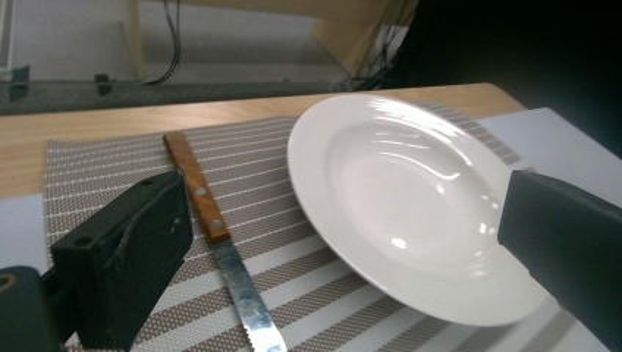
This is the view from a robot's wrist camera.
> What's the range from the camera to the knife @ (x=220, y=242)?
~19.2 centimetres
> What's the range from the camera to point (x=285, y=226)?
~21.9 centimetres
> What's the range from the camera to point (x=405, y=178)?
~28.1 centimetres
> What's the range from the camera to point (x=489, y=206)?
~26.3 centimetres
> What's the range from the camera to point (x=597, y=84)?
~65.5 centimetres
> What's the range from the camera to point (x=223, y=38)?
~186.5 centimetres
